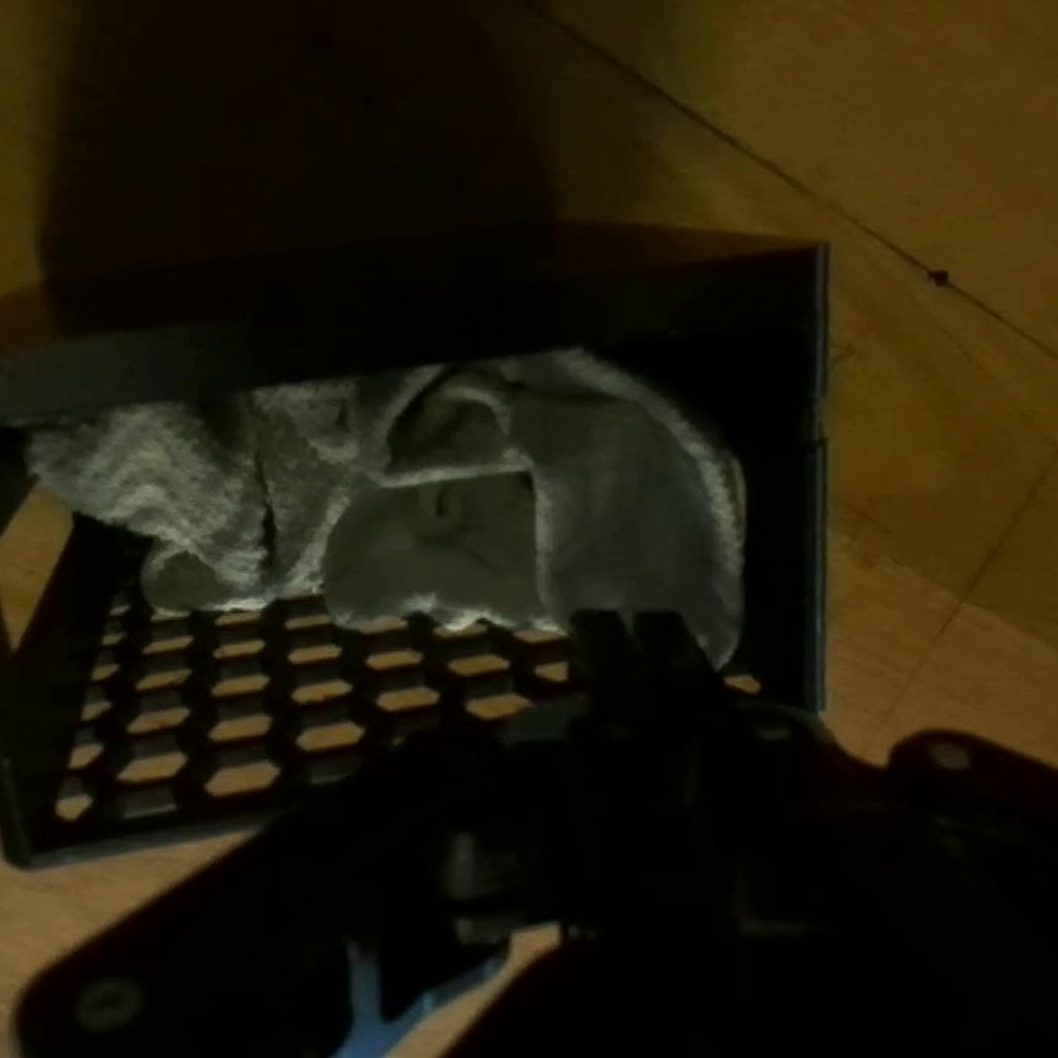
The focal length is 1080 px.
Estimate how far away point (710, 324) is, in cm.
15.2
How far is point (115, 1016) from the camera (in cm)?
8.3
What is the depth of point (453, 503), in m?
0.217
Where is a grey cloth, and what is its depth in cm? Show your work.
Pixel: (632, 507)
Edge pixels: (24, 447), (745, 517)
Span in the image = sqrt((745 - 24)**2 + (517 - 447)**2) = 724 px
Real span ~ 12.6 cm
Depth = focal length * real span / span in the image = 1080 * 12.6 / 724 = 18.8 cm
